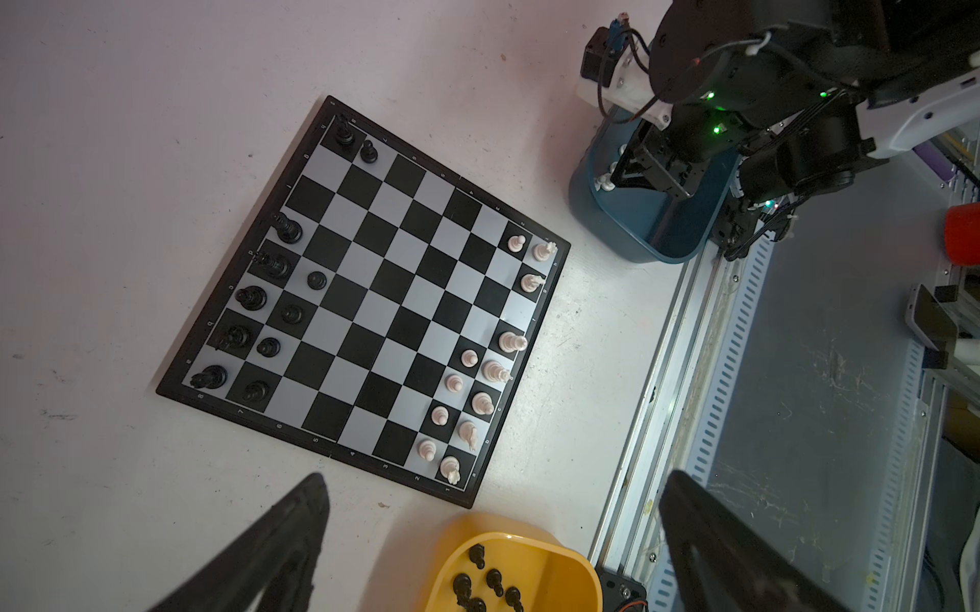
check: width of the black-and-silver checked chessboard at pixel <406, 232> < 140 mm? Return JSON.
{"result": false}
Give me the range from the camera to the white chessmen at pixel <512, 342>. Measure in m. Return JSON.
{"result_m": 0.329}
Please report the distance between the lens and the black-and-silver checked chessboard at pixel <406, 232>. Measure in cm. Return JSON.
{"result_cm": 33.7}
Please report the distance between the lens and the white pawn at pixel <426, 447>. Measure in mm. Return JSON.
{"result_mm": 320}
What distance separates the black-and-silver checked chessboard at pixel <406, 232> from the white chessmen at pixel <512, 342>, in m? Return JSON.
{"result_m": 0.144}
